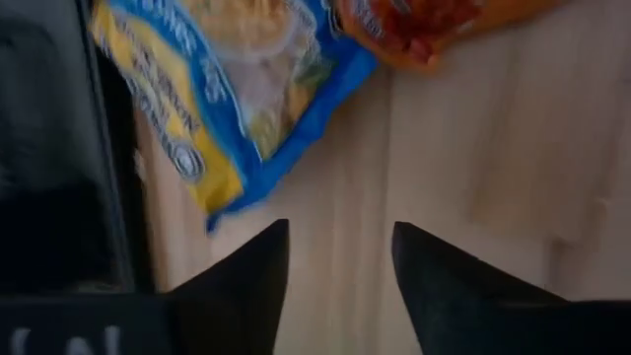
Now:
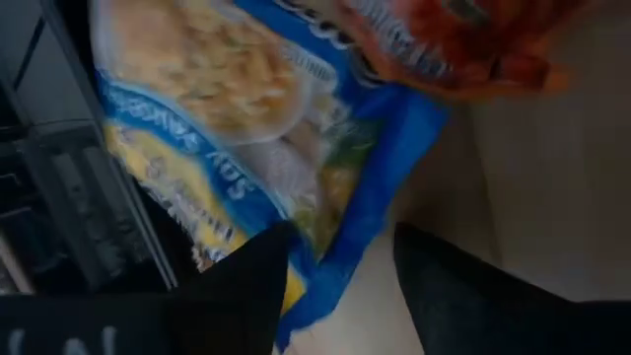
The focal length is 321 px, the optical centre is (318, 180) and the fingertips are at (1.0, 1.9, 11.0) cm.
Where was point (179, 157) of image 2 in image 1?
[173, 56]
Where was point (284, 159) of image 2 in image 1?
[259, 78]
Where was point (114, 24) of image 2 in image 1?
out of view
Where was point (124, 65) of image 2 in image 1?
out of view
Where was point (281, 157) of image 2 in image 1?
[257, 76]
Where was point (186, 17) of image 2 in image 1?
out of view
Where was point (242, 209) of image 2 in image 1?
[212, 111]
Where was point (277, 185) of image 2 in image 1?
[246, 98]
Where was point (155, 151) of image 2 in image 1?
[149, 45]
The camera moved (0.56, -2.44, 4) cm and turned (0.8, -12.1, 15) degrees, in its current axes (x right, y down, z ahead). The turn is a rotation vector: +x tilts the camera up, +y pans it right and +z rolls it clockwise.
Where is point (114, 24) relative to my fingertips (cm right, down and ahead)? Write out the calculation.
Same point in image 1: out of view, so can't triangulate
Depth ~ 10.6 cm
Right of the camera ~ -6.8 cm
Down from the camera ~ -5.3 cm
Offset = (right, down, depth) - fingertips = (-6.8, -5.3, 10.6) - (1.0, 1.9, 11.0) = (-7.8, -7.2, -0.4) cm
Would closing now pinch that exact spot? no
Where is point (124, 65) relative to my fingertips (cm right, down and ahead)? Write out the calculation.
Same point in image 1: out of view, so can't triangulate
Depth ~ 10.9 cm
Right of the camera = (x - centre x) * depth / focal length = (124 - 318) * 10.9 / 321 = -6.6 cm
Down from the camera = (y - centre y) * depth / focal length = (65 - 180) * 10.9 / 321 = -3.9 cm
Offset = (right, down, depth) - fingertips = (-6.6, -3.9, 10.9) - (1.0, 1.9, 11.0) = (-7.6, -5.8, -0.1) cm
Would closing now pinch that exact spot? no
